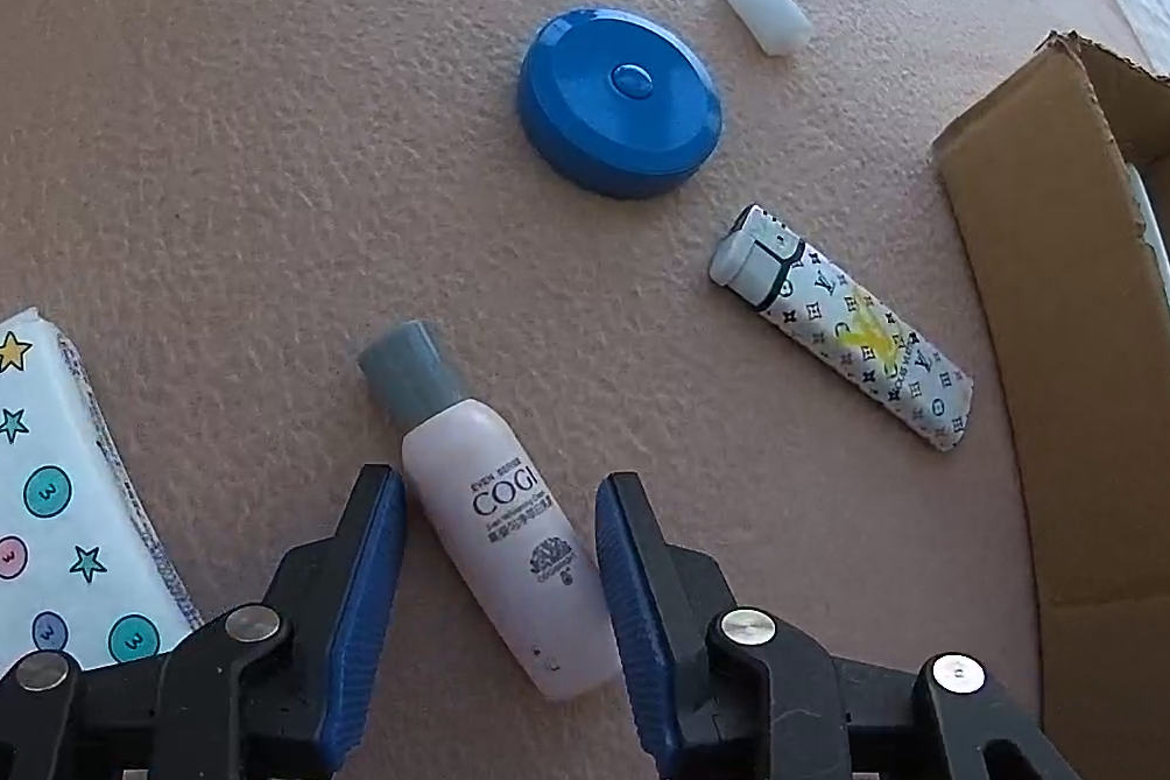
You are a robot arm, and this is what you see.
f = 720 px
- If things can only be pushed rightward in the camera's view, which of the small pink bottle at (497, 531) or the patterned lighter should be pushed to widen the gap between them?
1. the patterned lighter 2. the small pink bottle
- 1
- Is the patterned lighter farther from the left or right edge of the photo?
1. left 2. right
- 1
